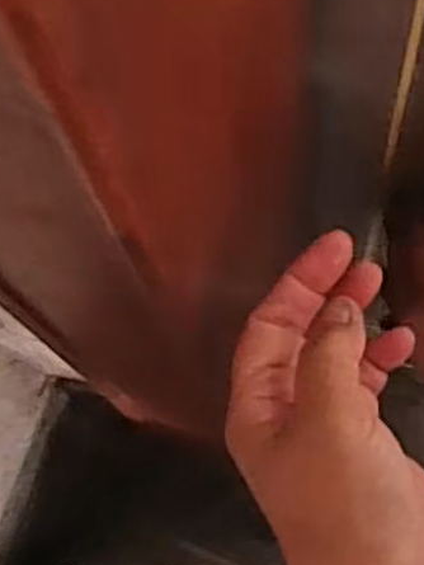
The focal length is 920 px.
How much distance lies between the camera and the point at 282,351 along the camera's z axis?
340 mm

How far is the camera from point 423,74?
43.0 cm

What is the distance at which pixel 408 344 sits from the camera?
375 millimetres

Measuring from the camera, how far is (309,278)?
1.140 feet

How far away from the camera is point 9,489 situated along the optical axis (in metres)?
0.669

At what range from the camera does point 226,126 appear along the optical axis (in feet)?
0.987

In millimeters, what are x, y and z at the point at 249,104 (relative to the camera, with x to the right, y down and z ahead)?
(13, -60, 321)

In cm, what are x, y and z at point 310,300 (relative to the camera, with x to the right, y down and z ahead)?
(3.7, 0.7, 34.7)

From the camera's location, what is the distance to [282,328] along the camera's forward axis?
13.52 inches

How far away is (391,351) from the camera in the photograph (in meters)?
0.377

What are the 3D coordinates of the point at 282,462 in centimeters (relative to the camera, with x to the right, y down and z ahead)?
(2.3, 6.0, 30.2)

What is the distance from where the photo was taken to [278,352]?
339mm
